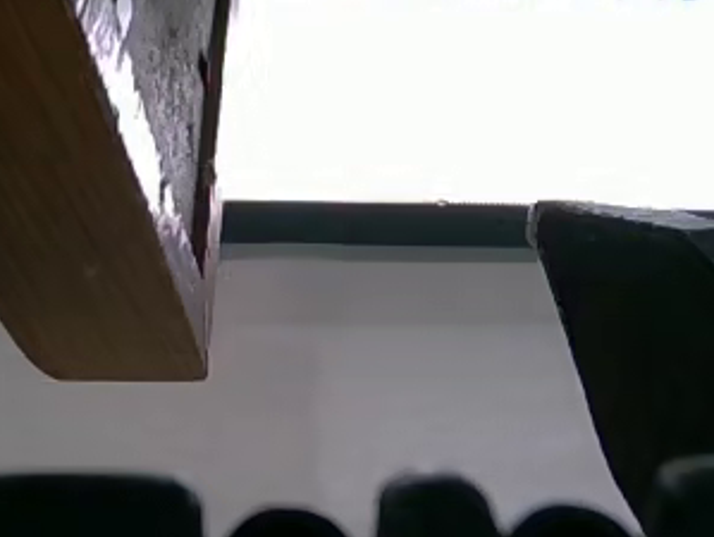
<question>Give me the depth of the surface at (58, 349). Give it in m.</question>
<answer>0.109 m</answer>
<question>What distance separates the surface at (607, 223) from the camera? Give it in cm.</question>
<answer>9.9 cm</answer>
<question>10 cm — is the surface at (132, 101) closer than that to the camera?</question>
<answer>yes</answer>
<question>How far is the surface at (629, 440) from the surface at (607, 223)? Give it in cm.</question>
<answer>2.1 cm</answer>
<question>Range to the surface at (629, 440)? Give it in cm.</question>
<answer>9.5 cm</answer>
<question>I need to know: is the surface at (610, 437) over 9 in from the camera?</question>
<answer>no</answer>
